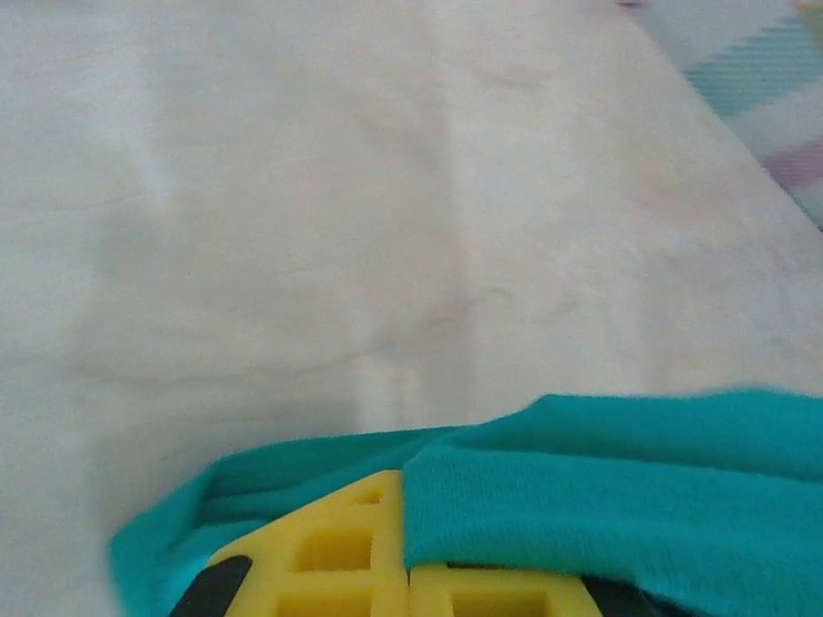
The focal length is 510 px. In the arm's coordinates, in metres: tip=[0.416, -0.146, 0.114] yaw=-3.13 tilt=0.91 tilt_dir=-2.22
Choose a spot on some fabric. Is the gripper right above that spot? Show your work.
Fabric: pixel (687, 500)
Spot straight below the gripper: (408, 501)
Gap right in the image ≈ 0.012 m
Gap up in the image ≈ 0.003 m
Image right, in the arm's axes = (cos(yaw), sin(yaw)) = (cos(-3.13), sin(-3.13)) = (-1.000, -0.012)
Image up, in the arm's axes = (-sin(yaw), cos(yaw)) = (0.012, -1.000)
Move = gap right × image right + gap up × image up = 0.012 × (-1.000, -0.012) + 0.003 × (0.012, -1.000) = (-0.012, -0.003) m
New position = tip + move = (0.416, -0.146) + (-0.012, -0.003) = (0.404, -0.149) m
Distance to move = √((-0.012)² + (-0.003)²) = 0.012 m
Lined up (within 0.02 m)? 0.012 < 0.02, so yes
